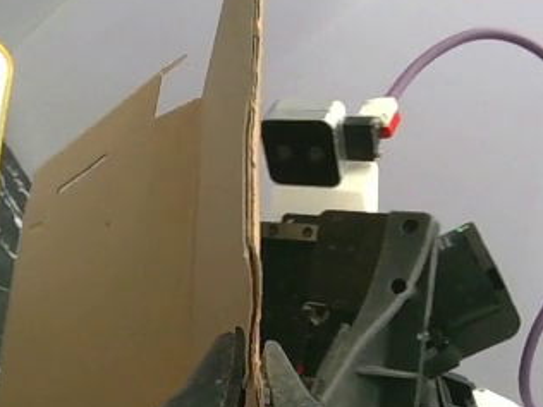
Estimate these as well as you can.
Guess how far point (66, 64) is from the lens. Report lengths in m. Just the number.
0.870

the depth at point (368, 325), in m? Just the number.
0.280

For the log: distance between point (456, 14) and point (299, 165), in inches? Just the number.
17.2

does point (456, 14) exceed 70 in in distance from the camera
no

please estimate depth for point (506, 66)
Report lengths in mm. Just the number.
708

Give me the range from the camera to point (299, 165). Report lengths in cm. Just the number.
36.0

